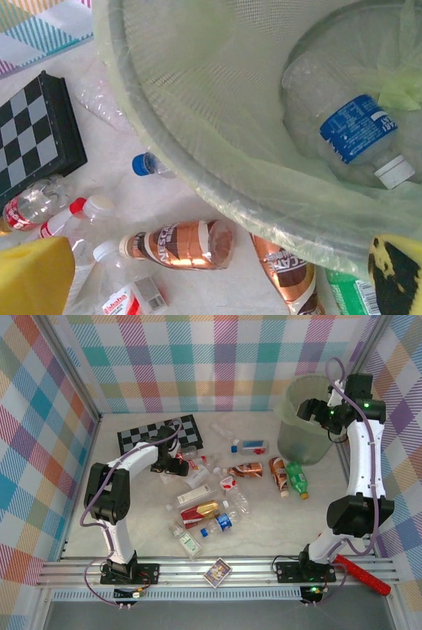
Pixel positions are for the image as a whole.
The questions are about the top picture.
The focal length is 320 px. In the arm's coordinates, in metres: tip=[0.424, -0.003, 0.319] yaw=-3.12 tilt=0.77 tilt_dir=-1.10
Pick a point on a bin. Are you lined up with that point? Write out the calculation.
Bin: pixel (144, 131)
Spot straight below the gripper: (248, 242)
Offset right in the image: about -0.043 m
Offset up in the image: about 0.045 m
Image right, in the arm's axes = (cos(yaw), sin(yaw)) = (cos(-3.12), sin(-3.12)) = (-1.000, -0.022)
Image up, in the arm's axes = (-sin(yaw), cos(yaw)) = (0.022, -1.000)
Move = offset right * image right + offset up * image up = -0.043 * (-1.000, -0.022) + 0.045 * (0.022, -1.000) = (0.044, -0.044) m
Goal = tip + move = (0.424, -0.003) + (0.044, -0.044) = (0.468, -0.047) m
Length of the move = sqrt(0.044^2 + (-0.044)^2) = 0.062 m
Lined up (within 0.02 m)? 0.062 >= 0.02, so no
